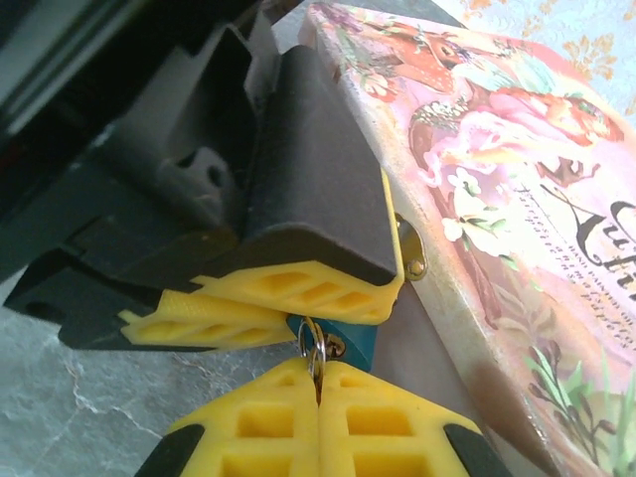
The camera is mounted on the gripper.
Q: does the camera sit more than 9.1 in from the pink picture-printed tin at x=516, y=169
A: No.
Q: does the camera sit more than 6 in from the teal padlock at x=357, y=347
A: No.
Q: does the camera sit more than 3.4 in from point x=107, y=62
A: No.
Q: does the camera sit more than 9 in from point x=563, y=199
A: No.
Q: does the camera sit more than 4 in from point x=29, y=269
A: No.
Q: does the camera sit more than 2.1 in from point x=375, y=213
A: Yes.
